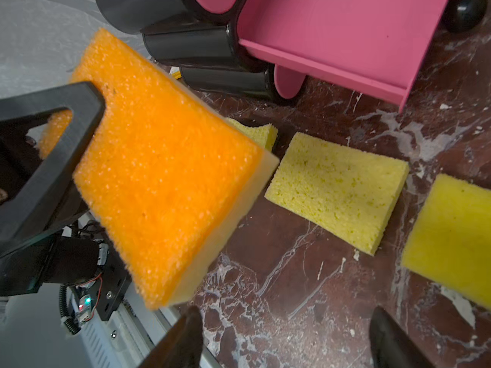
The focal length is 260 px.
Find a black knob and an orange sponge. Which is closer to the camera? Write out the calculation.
Black knob: pixel (465, 9), depth: about 19.5 cm
Orange sponge: pixel (170, 176), depth: about 10.3 cm
Depths: 10.3 < 19.5
Closer: orange sponge
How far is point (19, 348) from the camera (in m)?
0.48
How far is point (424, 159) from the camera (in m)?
0.22
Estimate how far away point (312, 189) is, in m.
0.25
